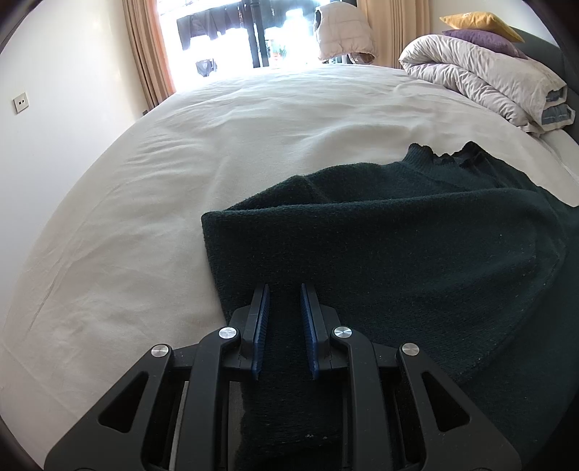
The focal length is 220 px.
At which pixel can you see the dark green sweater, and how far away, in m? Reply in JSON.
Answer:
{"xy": [398, 246], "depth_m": 0.125}

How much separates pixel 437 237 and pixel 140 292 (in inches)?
8.32

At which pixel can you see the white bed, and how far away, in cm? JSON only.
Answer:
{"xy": [181, 174], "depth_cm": 23.0}

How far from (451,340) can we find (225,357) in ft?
0.383

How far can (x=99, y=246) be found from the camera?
14.9cm

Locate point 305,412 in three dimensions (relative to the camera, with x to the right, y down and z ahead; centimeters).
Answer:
(0.9, 8.3, 7.4)

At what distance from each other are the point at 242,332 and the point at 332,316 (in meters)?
0.038

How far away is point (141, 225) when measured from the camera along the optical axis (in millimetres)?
171

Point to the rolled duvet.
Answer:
[489, 83]

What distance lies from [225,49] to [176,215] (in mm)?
3165

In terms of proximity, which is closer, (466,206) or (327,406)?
(327,406)

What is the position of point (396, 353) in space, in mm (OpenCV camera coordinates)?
(40, 44, 62)

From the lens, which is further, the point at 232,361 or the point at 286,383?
the point at 286,383

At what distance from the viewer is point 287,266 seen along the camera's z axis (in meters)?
0.124

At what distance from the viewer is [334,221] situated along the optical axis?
0.426 ft

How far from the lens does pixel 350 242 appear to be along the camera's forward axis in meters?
0.127

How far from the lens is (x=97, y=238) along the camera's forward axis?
0.158m

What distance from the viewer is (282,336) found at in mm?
101

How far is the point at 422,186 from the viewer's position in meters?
0.169
